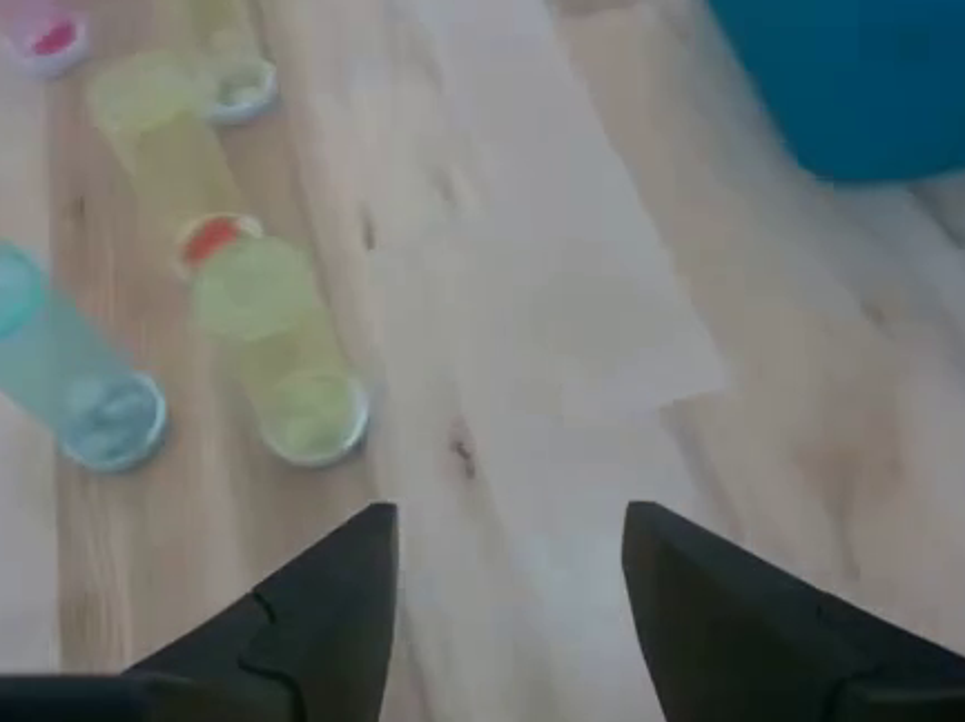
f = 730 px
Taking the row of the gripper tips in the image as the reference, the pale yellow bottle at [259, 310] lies above it.
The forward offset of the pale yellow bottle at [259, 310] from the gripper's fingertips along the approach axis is 4cm.
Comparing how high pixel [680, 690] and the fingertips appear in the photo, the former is lower.
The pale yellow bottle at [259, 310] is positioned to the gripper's left.
